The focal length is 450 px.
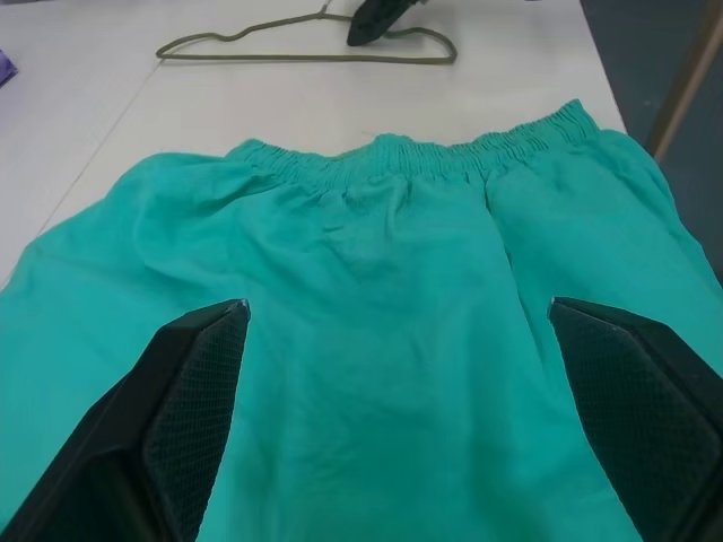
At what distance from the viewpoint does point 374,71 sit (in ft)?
1.145

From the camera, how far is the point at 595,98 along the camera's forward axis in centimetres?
29.6

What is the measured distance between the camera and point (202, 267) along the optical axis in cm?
22.8

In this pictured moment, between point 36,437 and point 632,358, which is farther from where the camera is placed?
point 36,437

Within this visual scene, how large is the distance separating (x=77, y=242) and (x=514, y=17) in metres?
0.366

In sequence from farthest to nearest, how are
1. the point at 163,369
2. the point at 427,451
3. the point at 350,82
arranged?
the point at 350,82 → the point at 427,451 → the point at 163,369

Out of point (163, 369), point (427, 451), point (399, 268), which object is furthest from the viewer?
point (399, 268)

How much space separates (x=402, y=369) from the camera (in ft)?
0.583

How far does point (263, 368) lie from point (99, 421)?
0.131 m

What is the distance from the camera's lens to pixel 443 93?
0.321 metres

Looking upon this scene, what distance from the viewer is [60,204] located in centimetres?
31.5

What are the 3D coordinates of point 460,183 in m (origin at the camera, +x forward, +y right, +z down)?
(0.231, 0.051, -0.046)

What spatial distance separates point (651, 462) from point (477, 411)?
95 mm

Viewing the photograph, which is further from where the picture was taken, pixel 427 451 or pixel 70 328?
pixel 70 328

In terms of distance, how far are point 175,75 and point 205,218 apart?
22.3 cm

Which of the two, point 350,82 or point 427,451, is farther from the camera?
point 350,82

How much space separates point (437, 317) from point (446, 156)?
10.5cm

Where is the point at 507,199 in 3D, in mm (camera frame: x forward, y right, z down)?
(218, 72, -36)

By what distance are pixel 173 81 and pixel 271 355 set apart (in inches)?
12.35

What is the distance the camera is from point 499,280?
181 millimetres

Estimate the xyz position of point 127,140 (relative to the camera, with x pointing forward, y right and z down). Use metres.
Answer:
(0.350, -0.185, -0.105)

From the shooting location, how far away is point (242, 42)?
0.414 metres

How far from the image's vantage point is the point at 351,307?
202 mm
